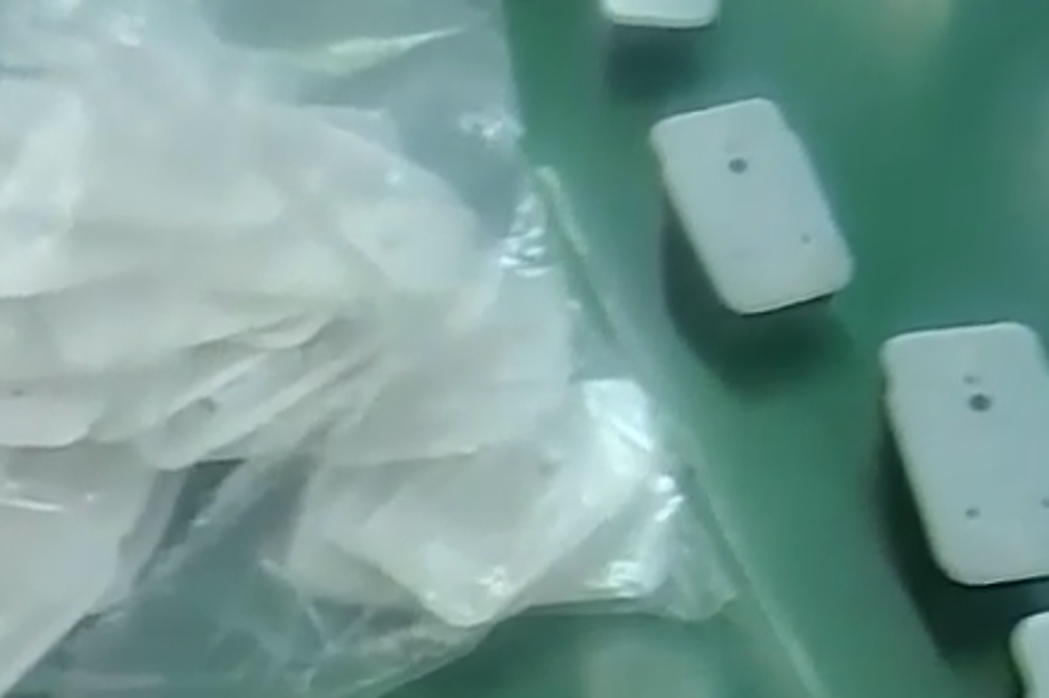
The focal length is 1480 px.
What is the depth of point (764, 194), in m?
0.434
